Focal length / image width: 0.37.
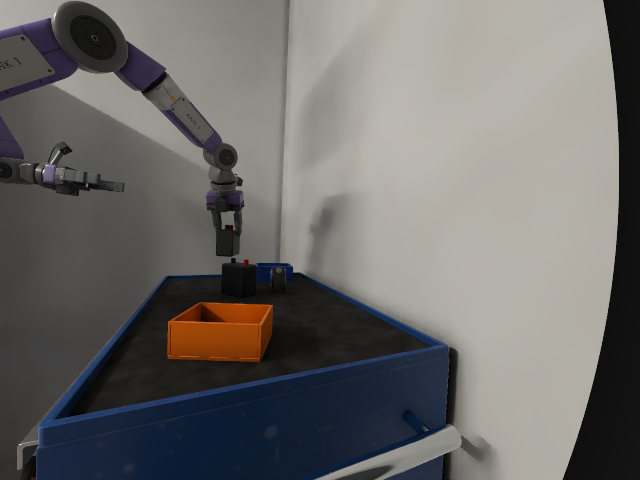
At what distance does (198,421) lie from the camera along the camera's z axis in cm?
24.8

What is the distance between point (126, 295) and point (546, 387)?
4.479 ft

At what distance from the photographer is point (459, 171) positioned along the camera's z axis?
40.3cm

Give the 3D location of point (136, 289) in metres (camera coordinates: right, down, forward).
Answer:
(-0.802, 0.216, 1.119)

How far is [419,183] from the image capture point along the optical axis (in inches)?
18.86

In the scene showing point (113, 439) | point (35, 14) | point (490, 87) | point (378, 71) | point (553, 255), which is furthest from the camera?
point (35, 14)

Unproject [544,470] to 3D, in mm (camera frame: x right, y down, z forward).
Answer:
(257, 264, 294)

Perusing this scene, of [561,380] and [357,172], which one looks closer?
[561,380]

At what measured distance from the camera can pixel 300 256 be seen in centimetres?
107.1

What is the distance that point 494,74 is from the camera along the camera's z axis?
1.173ft

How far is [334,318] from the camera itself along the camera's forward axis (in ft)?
1.69

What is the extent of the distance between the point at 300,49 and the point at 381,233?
1.03m

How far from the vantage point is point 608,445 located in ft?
0.05

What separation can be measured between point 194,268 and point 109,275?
322 millimetres

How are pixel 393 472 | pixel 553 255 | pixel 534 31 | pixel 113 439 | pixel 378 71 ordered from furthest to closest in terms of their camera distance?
pixel 378 71, pixel 534 31, pixel 553 255, pixel 393 472, pixel 113 439

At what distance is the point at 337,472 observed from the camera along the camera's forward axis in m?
0.25

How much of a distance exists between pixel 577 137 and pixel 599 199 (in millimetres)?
71

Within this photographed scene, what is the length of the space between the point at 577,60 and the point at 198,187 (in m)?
1.25

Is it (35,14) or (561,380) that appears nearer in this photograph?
(561,380)

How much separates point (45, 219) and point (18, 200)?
100 millimetres

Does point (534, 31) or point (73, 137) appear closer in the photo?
point (534, 31)

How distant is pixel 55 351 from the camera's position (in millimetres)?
1020

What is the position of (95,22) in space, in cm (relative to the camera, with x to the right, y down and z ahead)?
(-36.5, -35.4, 41.7)
